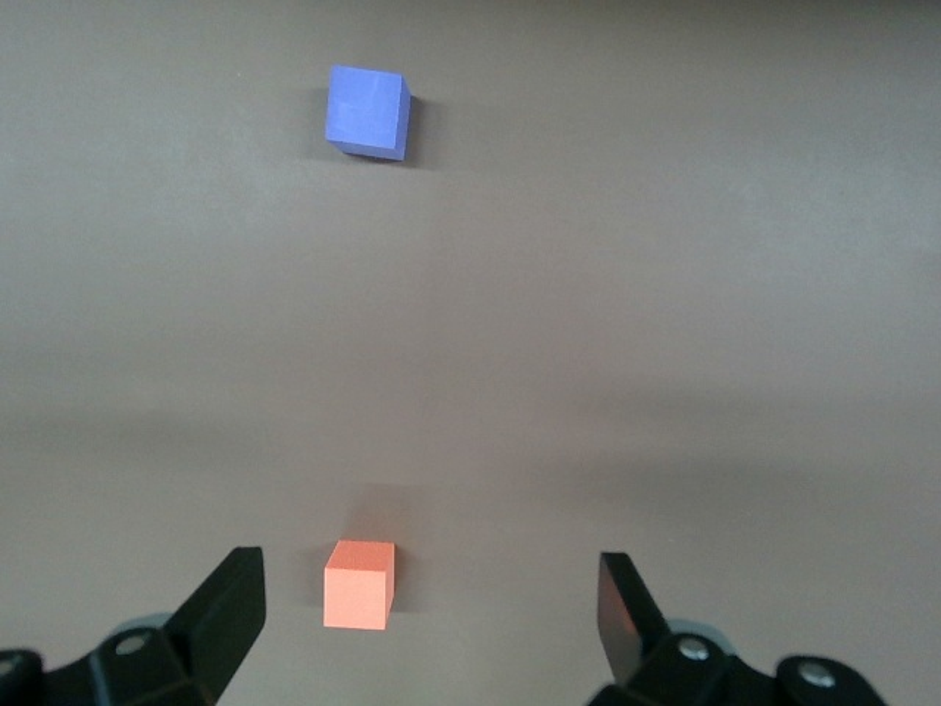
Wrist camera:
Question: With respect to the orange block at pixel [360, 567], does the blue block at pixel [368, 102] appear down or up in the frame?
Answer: up

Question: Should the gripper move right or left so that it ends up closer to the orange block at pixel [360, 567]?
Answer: left

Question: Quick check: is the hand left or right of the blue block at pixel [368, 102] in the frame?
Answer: right

